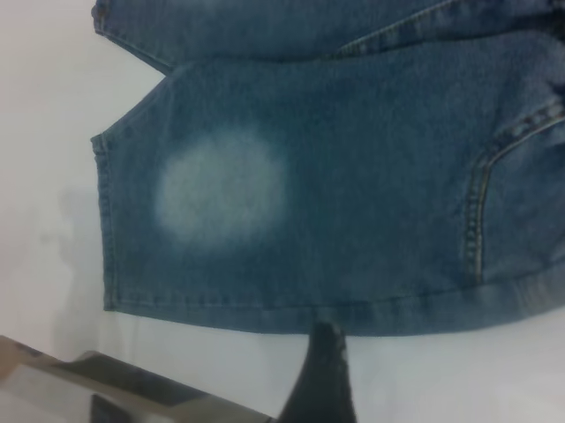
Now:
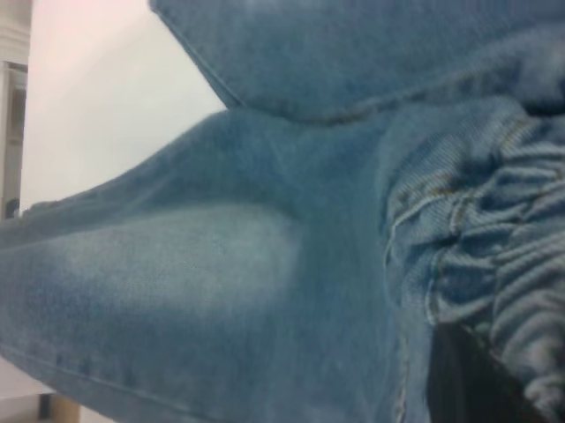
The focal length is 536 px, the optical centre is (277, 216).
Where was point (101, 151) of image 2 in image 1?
[63, 168]
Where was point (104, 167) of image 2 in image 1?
[68, 185]
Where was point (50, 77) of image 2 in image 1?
out of view
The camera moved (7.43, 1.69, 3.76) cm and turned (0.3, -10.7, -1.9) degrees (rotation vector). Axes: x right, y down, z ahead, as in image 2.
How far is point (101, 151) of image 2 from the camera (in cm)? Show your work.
In image 1: (63, 168)
Lens distortion: small
Without the rotation = (63, 168) rotated by (-0.3, 10.7, 1.9) degrees = (174, 168)
Shift in x = 174 - 101 = 73 px
Pixels from centre = 174 - 277 = -103 px
Depth = (focal length * move right - pixels from centre * move ahead) / shift = (536 * 7.43 - (-103) * 3.76) / 73 = (3982.48 - (-387.28)) / 73 = 4369.76 / 73 = 59.9 cm
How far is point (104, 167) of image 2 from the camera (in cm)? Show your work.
In image 1: (68, 185)
Lens distortion: small
Without the rotation = (68, 185) rotated by (-0.3, 10.7, 1.9) degrees = (178, 184)
Shift in x = 178 - 104 = 74 px
Pixels from centre = 178 - 277 = -99 px
Depth = (focal length * move right - pixels from centre * move ahead) / shift = (536 * 7.43 - (-99) * 3.76) / 74 = (3982.48 - (-372.24)) / 74 = 4354.72 / 74 = 58.8 cm
